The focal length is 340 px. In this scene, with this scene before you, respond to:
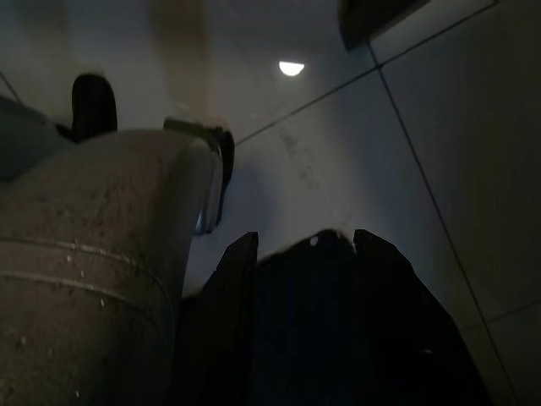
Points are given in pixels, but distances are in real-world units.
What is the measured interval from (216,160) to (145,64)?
366mm

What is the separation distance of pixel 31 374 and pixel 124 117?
1.955 feet

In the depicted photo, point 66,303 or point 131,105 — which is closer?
point 66,303

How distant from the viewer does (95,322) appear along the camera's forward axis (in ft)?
0.310

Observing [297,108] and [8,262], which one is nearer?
[8,262]

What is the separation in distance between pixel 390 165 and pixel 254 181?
0.258 meters

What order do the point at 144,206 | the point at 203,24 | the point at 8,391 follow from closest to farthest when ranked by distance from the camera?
the point at 8,391 → the point at 144,206 → the point at 203,24

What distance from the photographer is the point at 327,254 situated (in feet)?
2.233

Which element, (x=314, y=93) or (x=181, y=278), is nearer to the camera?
(x=181, y=278)

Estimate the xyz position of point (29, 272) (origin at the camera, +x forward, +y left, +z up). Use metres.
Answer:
(0.096, 0.069, -0.020)

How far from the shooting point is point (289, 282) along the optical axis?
69.0 centimetres

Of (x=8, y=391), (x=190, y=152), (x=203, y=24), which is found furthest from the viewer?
(x=203, y=24)

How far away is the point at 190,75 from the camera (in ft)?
1.938

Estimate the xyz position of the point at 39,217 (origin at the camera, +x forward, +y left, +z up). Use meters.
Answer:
(0.112, 0.078, -0.005)

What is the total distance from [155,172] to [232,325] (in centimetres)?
10.9

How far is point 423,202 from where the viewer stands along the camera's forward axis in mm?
665

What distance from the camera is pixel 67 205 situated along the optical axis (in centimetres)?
12.1

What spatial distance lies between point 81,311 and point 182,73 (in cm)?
56.6

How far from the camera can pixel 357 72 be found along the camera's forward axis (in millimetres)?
604

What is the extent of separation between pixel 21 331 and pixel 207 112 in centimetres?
56.3

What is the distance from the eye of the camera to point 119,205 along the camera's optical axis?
0.428 ft

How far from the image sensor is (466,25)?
58.0 cm

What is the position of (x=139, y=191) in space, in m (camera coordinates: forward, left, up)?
(0.144, 0.057, 0.005)
